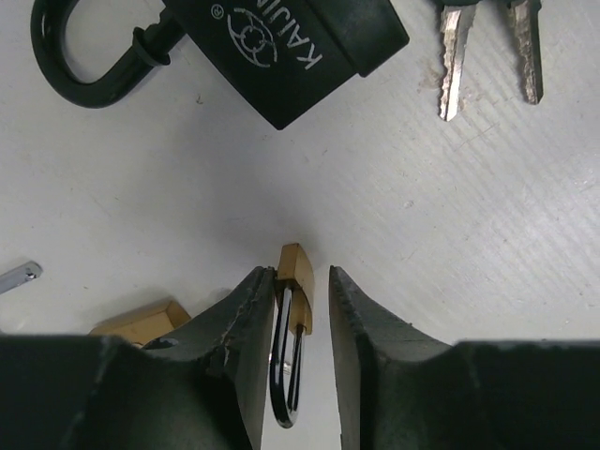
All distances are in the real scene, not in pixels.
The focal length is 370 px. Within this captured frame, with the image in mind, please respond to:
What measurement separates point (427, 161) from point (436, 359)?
114 millimetres

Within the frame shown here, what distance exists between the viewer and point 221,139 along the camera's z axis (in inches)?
5.47

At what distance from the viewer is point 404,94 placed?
128 mm

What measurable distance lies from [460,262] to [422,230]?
0.080 ft

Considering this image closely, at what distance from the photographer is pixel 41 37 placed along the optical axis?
0.119 m

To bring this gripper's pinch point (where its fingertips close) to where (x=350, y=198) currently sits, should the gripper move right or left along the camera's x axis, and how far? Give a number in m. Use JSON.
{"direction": "right", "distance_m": 0.020}

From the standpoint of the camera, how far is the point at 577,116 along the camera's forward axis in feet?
0.420

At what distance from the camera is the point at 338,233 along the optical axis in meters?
0.156

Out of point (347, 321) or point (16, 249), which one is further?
point (16, 249)

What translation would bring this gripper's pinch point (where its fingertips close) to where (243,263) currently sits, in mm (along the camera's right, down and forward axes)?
(-26, -2, 17)

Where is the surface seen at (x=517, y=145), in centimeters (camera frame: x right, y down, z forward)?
(8.0, -3.1, 13.4)

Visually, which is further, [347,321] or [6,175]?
[6,175]

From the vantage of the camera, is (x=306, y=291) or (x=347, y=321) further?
(x=306, y=291)

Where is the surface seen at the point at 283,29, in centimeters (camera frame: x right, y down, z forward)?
(-0.4, -5.3, 9.7)

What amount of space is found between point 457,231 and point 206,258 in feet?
0.358

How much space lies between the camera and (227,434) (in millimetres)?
71

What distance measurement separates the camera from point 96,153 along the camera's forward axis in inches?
5.68

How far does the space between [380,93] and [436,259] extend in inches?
2.96

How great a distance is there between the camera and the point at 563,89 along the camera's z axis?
12.4 centimetres

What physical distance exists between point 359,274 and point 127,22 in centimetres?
13.0

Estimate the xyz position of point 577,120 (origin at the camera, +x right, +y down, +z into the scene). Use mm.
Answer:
(98, -38, 128)

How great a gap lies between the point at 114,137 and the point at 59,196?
1.57 inches

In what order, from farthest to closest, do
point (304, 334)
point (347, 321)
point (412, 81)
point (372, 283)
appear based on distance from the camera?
point (372, 283)
point (304, 334)
point (412, 81)
point (347, 321)

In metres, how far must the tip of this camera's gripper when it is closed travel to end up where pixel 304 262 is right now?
0.008

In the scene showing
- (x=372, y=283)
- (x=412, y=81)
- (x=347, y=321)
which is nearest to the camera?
(x=347, y=321)

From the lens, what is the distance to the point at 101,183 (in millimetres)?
150

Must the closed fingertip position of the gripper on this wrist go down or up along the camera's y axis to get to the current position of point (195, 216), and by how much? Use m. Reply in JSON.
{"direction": "up", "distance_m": 0.023}
